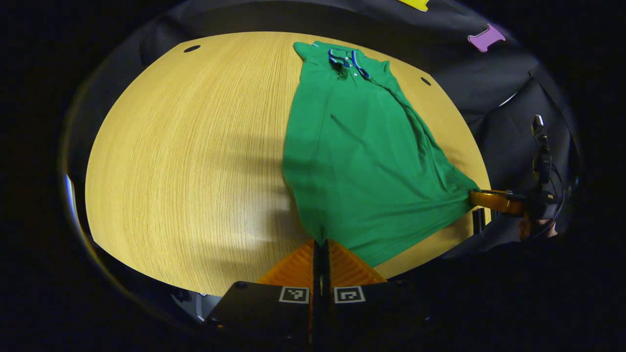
- Looking at this photo, is pixel (302, 276) or pixel (389, 284) farther from where the picture was taken?
- Pixel (302, 276).
- Give me the depth of pixel (302, 283). Roughly is fine.
- 8cm or so.
- What's the distance between pixel (389, 284) and pixel (302, 283)? Roughly is fine.
- 5cm or so.
